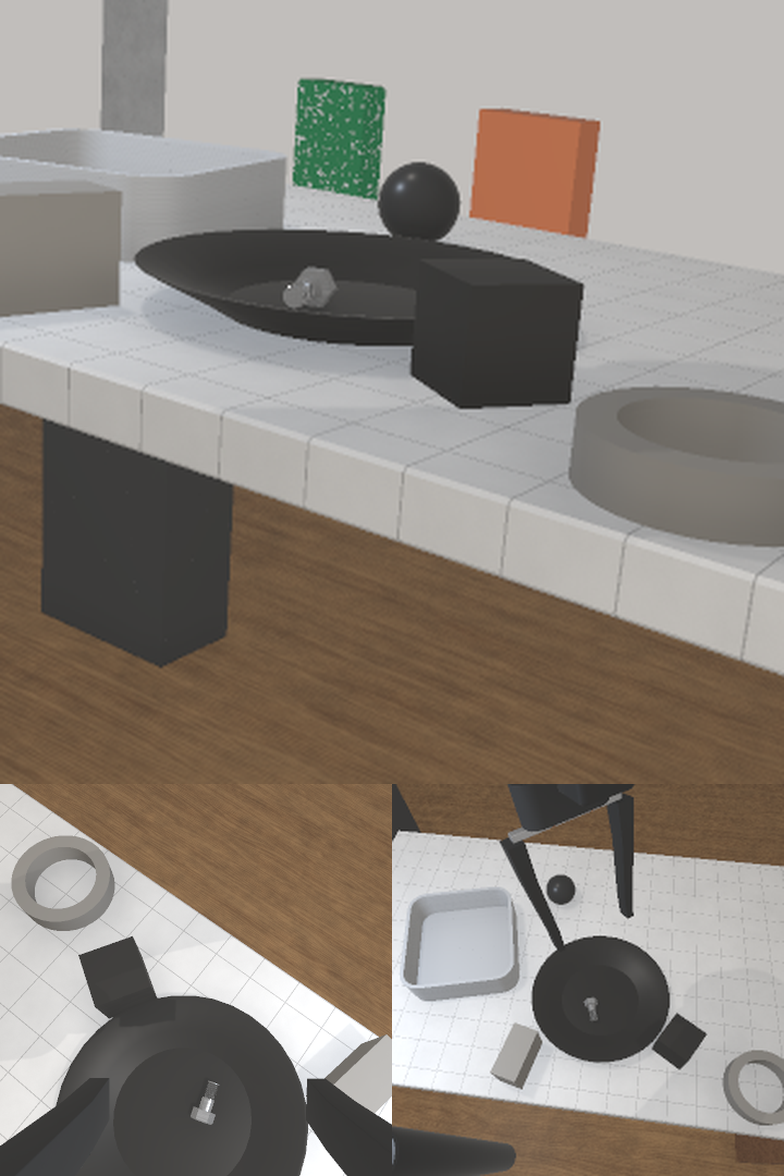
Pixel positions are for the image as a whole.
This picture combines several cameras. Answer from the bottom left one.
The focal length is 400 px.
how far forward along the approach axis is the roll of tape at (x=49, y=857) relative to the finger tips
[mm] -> 313 millimeters
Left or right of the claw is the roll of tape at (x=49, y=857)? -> left
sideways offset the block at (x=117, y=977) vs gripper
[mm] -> left 78 millimeters
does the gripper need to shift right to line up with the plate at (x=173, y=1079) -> no
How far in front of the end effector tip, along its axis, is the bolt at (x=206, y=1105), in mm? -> 210 millimeters
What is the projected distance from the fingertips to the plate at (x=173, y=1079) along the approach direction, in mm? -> 233 millimeters
